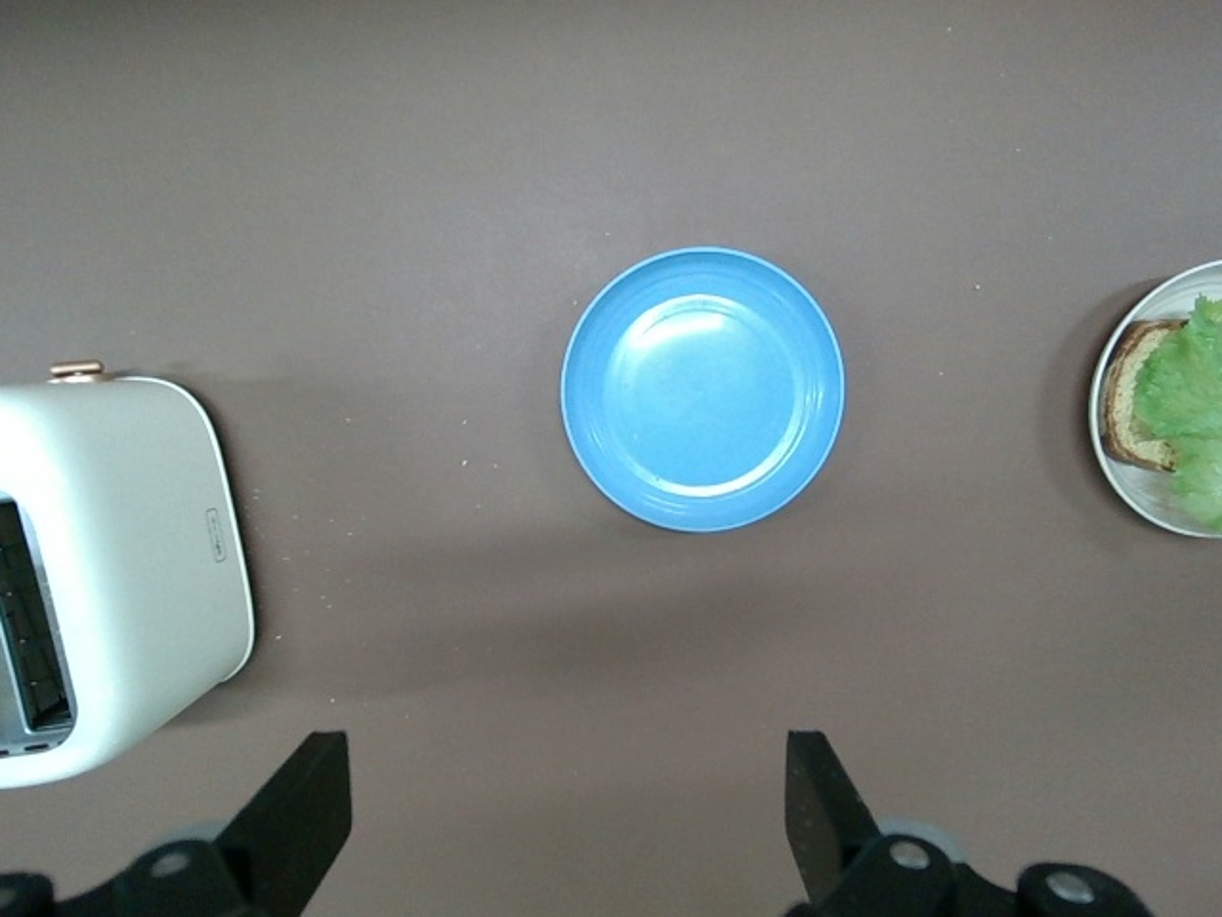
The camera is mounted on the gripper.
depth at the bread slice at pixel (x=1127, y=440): 52.8 cm
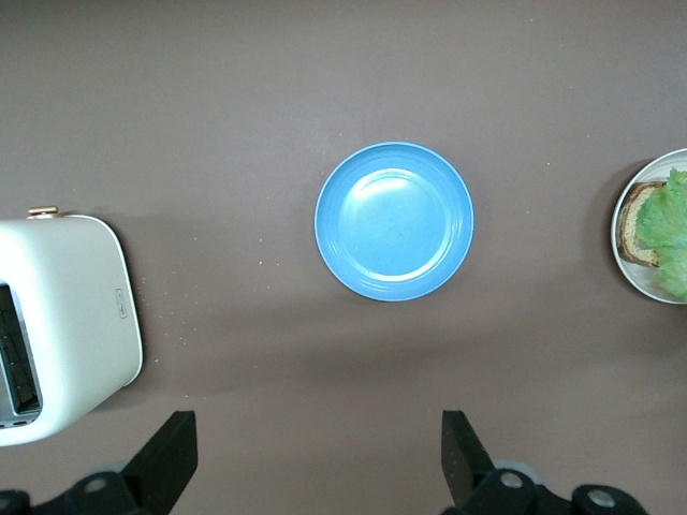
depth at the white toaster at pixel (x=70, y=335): 41.5 cm
